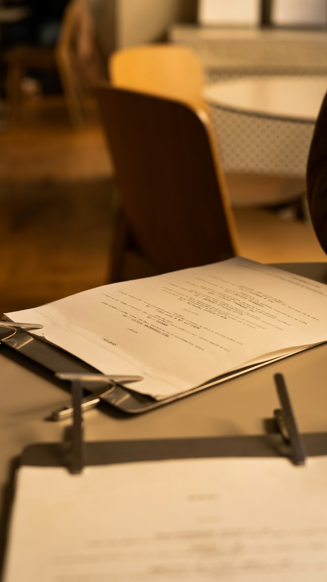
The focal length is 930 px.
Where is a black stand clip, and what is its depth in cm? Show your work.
Position in the image: (288, 422)
Edge pixels: (276, 375), (300, 464)
Size in pixels = sqrt((300 - 276)^2 + (464 - 375)^2) = 92 px
True size ≈ 6.8 cm
Distance from the camera = focal length * true size / size in pixels = 930 * 6.8 / 92 = 68.7 cm
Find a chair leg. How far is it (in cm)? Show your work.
Position in the image: (13, 90)
Edge pixels: (11, 124), (15, 62)
Size in pixels = sqrt((15 - 11)^2 + (124 - 62)^2) = 62 px
True size ≈ 31.9 cm
Distance from the camera = focal length * true size / size in pixels = 930 * 31.9 / 62 = 478.5 cm
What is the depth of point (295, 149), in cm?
213.1
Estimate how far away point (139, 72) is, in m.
2.164
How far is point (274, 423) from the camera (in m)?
0.697
